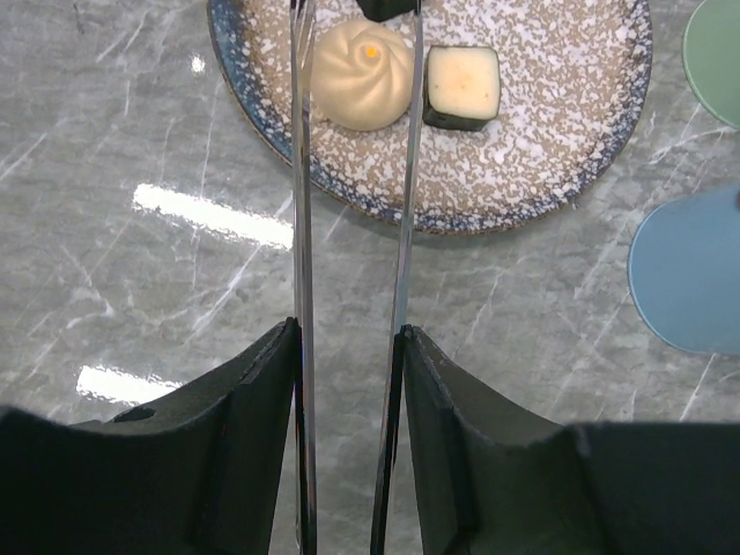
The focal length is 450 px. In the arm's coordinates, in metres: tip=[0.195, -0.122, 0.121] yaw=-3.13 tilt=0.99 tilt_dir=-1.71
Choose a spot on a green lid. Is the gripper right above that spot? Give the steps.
Green lid: at (712, 31)
Going straight down, the gripper lands at: (317, 329)
Offset right in the picture ≈ 0.269 m
Offset up in the picture ≈ 0.208 m
Picture right, in the arm's axes = (cos(yaw), sin(yaw)) = (cos(-3.13), sin(-3.13)) = (-1.000, -0.012)
Picture up, in the arm's axes = (-sin(yaw), cos(yaw)) = (0.012, -1.000)
Move = offset right × picture right + offset up × picture up = 0.269 × (-1.000, -0.012) + 0.208 × (0.012, -1.000) = (-0.267, -0.211) m
New position = tip + move = (0.195, -0.122) + (-0.267, -0.211) = (-0.072, -0.333) m
Distance to move = √((-0.267)² + (-0.211)²) = 0.340 m
Lined up (within 0.02 m)? 0.340 ≥ 0.02, so no
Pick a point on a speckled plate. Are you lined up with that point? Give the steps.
Speckled plate: at (576, 57)
Going straight down, the gripper lands at: (317, 329)
Offset right in the picture ≈ 0.163 m
Offset up in the picture ≈ 0.177 m
Picture right, in the arm's axes = (cos(yaw), sin(yaw)) = (cos(-3.13), sin(-3.13)) = (-1.000, -0.012)
Picture up, in the arm's axes = (-sin(yaw), cos(yaw)) = (0.012, -1.000)
Move = offset right × picture right + offset up × picture up = 0.163 × (-1.000, -0.012) + 0.177 × (0.012, -1.000) = (-0.161, -0.179) m
New position = tip + move = (0.195, -0.122) + (-0.161, -0.179) = (0.034, -0.301) m
Distance to move = √((-0.161)² + (-0.179)²) = 0.241 m
Lined up (within 0.02 m)? 0.241 ≥ 0.02, so no
